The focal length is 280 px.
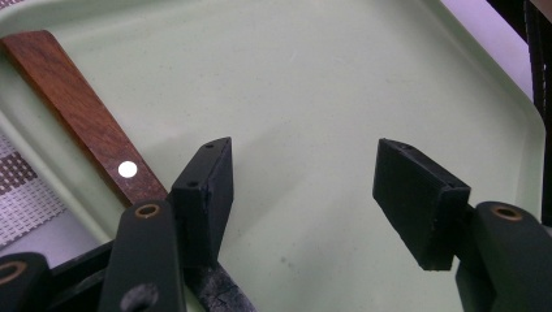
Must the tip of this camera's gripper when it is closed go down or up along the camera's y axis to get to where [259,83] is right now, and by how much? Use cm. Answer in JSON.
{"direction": "up", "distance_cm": 4.2}

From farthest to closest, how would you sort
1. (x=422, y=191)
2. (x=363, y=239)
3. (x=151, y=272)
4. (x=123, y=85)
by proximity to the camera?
(x=363, y=239), (x=123, y=85), (x=422, y=191), (x=151, y=272)

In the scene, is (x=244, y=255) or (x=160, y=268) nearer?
(x=160, y=268)

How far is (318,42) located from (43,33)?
0.151 metres

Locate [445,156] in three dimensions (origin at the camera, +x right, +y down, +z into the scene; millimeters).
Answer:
(127, 0, 210)

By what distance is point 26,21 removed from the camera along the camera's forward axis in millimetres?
104

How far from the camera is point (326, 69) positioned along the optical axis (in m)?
0.186

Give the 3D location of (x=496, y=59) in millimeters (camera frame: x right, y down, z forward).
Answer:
(277, -122, 352)

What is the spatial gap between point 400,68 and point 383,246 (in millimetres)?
154

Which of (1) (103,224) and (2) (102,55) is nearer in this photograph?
(1) (103,224)

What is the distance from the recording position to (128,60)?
0.125 m

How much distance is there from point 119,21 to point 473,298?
16.5cm

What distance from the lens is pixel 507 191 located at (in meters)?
0.229

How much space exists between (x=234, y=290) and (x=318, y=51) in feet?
0.510

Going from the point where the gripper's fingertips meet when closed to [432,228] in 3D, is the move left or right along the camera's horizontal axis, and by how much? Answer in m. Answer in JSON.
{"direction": "right", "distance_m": 0.030}

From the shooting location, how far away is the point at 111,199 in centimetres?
9.9

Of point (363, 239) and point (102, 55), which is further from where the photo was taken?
point (363, 239)

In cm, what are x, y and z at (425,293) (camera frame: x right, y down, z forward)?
(7.8, 7.2, 14.7)

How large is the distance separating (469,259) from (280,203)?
78mm

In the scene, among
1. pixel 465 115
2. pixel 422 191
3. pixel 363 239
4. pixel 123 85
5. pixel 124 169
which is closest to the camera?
pixel 422 191

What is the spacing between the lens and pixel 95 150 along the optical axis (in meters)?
0.094

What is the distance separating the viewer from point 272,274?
0.115 meters

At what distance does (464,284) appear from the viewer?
0.065 meters

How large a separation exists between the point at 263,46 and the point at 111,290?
0.152 metres

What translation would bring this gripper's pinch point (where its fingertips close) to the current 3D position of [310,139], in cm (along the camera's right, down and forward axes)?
(0.9, -1.1, 4.3)

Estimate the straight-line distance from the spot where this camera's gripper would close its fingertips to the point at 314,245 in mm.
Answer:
43

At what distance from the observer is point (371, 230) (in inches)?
5.83
